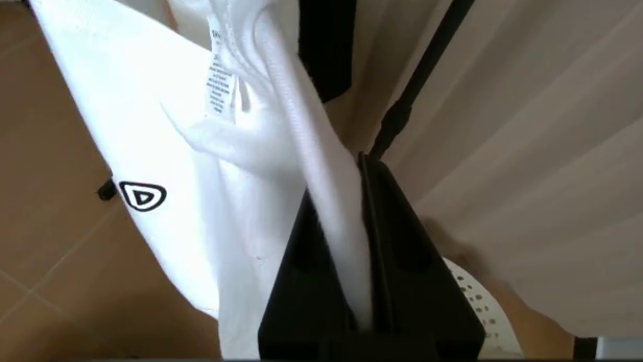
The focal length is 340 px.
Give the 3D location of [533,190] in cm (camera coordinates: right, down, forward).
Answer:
(50.2, 2.2, 77.8)

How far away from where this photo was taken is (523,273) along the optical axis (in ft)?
3.455

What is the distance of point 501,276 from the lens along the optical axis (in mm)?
1138

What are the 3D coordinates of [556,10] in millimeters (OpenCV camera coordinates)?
(353, -255, 491)

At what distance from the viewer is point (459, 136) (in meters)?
0.787

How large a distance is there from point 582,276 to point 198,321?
3.672ft

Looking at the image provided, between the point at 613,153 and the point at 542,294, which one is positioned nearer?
the point at 613,153

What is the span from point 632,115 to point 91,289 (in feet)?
4.450

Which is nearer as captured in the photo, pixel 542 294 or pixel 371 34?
pixel 371 34

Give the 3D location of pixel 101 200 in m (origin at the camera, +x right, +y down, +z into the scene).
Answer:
(-0.738, 0.067, 1.123)

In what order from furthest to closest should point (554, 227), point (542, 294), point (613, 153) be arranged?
1. point (542, 294)
2. point (554, 227)
3. point (613, 153)

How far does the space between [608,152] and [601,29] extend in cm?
25.1

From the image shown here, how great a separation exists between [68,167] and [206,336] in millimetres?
749

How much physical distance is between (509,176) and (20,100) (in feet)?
5.336

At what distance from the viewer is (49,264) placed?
39.33 inches

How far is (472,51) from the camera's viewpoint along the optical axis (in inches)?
24.16

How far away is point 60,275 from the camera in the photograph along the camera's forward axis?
3.249 ft

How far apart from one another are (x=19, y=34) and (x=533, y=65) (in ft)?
5.744

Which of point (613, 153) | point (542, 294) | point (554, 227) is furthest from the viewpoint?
point (542, 294)

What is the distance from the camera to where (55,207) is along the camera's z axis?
1081 mm

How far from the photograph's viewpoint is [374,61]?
781 mm

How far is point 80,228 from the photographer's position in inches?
42.02

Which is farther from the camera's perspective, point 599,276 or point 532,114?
point 599,276
